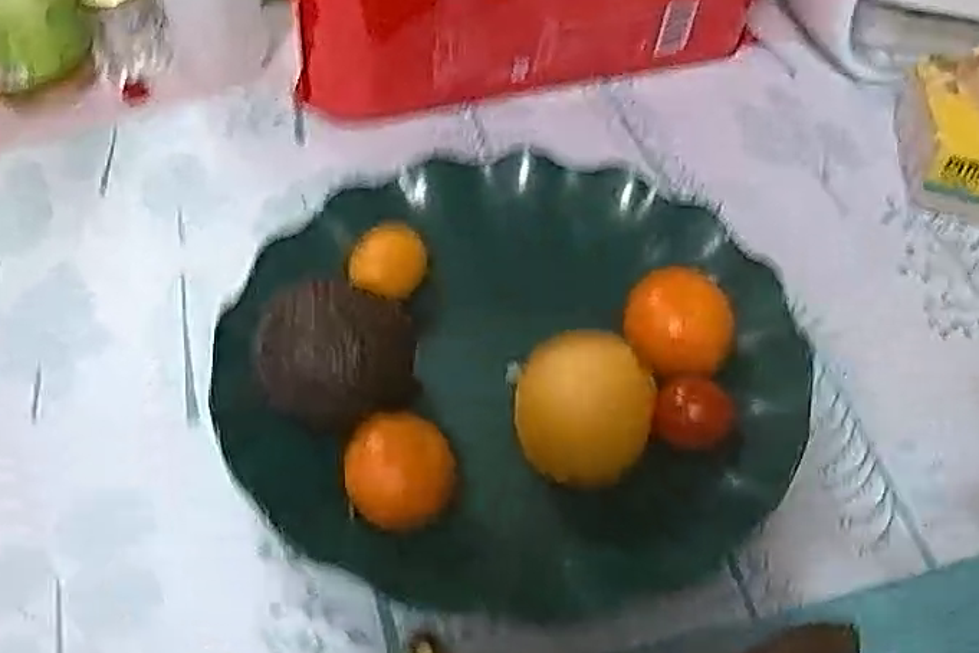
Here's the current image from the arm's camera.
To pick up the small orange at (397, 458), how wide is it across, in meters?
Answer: My estimate is 0.039 meters.
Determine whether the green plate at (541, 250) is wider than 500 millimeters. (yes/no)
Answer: no
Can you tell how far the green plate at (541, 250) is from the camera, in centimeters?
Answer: Its depth is about 40.3 centimeters.
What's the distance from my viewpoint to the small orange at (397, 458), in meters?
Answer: Approximately 0.296 meters.
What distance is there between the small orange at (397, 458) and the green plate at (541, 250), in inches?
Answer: The distance is about 5.9 inches.
